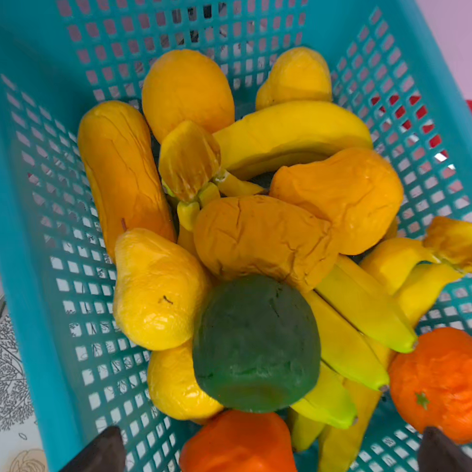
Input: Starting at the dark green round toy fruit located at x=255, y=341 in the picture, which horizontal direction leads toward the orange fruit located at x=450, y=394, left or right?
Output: right
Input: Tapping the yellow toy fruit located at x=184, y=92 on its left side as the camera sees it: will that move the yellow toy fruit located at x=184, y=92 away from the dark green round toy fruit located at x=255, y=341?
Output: no
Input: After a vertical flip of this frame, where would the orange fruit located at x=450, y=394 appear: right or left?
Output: right
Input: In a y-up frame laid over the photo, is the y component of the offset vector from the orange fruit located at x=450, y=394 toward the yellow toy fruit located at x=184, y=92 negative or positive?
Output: positive
